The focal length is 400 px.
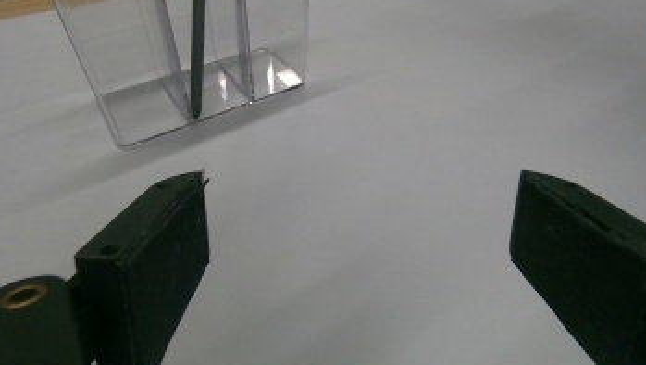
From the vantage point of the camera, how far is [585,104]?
0.921 ft

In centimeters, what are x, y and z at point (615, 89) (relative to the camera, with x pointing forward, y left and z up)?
(29.4, -21.6, 6.8)

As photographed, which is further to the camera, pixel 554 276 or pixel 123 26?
pixel 123 26

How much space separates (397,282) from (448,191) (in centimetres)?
6.5

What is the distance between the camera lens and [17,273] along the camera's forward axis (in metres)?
0.174

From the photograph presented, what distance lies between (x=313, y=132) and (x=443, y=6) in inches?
8.62

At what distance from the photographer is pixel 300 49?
0.251 m

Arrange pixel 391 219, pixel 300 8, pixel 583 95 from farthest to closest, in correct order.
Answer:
pixel 583 95, pixel 300 8, pixel 391 219

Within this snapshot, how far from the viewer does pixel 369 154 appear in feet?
0.773

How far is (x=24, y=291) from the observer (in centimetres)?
6.5

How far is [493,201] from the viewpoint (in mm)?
217

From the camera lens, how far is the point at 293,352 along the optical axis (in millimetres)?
159

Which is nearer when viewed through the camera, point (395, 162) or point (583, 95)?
point (395, 162)

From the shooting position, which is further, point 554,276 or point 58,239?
point 58,239

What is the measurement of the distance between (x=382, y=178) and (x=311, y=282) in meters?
0.074

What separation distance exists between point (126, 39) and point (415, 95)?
18.1cm

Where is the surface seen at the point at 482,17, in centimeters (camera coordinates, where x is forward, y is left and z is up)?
(36.2, -14.5, 15.1)

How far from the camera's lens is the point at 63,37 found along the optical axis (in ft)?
0.992

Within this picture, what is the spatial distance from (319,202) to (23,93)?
0.210m

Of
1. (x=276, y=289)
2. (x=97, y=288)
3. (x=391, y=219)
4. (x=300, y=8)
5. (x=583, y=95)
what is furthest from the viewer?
(x=583, y=95)

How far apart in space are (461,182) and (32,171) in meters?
0.234

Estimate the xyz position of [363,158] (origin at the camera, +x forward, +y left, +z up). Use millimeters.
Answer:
(233, -24, 14)

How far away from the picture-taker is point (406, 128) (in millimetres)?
252
